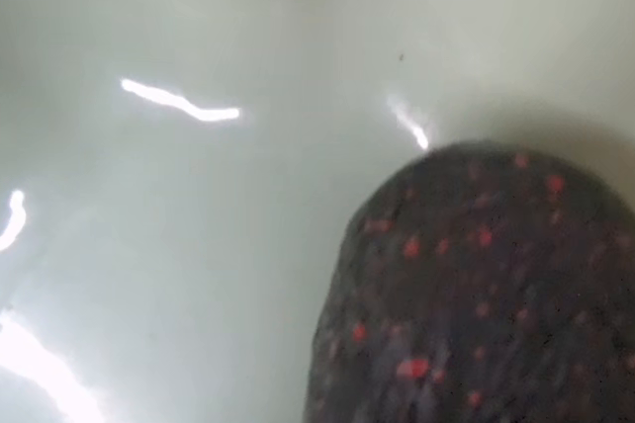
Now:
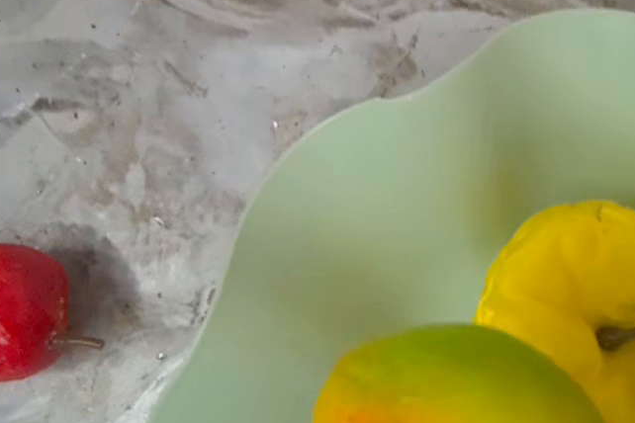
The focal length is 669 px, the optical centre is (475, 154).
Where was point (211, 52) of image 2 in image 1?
out of view
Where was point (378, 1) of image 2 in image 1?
out of view
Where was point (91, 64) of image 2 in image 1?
out of view
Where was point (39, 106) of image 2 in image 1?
out of view
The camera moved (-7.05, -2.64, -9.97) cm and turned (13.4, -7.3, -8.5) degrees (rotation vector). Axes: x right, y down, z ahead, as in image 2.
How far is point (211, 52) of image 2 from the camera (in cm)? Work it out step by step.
Match in image 1: out of view, so can't triangulate
Depth ≈ 22.9 cm
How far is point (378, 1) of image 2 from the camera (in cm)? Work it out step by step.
Match in image 1: out of view, so can't triangulate
Depth ≈ 23.4 cm
